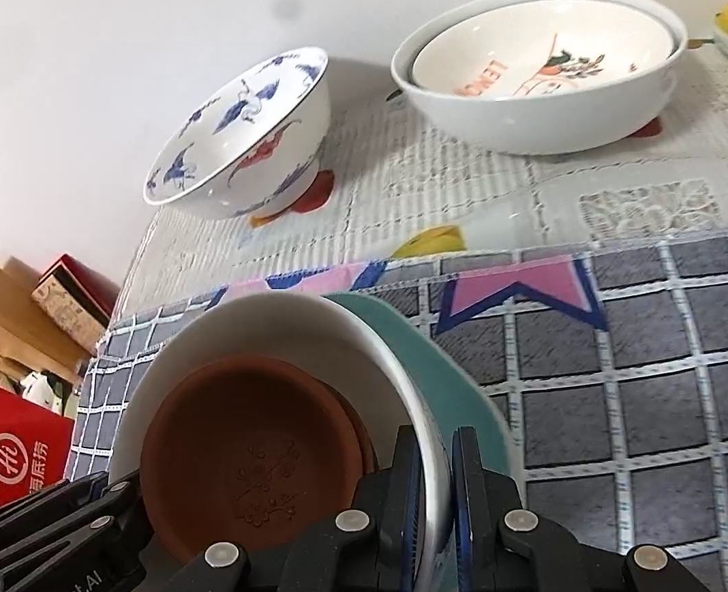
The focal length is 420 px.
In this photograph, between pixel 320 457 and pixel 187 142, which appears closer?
pixel 320 457

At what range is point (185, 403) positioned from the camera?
4.95 inches

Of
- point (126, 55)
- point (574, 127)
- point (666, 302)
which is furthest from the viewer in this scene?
point (126, 55)

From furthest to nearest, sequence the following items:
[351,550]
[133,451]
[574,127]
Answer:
[574,127] > [133,451] > [351,550]

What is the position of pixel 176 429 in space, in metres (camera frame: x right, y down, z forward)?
(-0.063, 0.041, 0.123)

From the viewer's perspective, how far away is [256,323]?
13.9 centimetres

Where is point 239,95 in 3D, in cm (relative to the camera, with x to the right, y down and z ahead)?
(-12.8, -19.5, 36.6)

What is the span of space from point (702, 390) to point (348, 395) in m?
0.144

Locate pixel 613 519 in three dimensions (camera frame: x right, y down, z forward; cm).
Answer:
(9.3, 8.5, 12.3)

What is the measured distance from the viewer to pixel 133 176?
484 millimetres

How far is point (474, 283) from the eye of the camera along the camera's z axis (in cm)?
20.5

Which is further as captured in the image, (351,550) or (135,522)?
(135,522)

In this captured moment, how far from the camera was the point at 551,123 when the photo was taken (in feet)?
0.610

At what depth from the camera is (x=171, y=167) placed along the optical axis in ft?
1.132

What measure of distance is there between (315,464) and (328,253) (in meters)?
0.175

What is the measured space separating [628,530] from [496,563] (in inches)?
3.97

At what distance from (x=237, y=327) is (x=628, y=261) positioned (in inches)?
6.92

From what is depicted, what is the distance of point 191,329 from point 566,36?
0.336m

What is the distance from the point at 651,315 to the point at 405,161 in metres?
0.201

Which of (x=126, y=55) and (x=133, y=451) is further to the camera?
(x=126, y=55)

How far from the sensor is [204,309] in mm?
296

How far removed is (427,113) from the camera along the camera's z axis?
23.2 cm

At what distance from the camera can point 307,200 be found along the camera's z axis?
331 millimetres
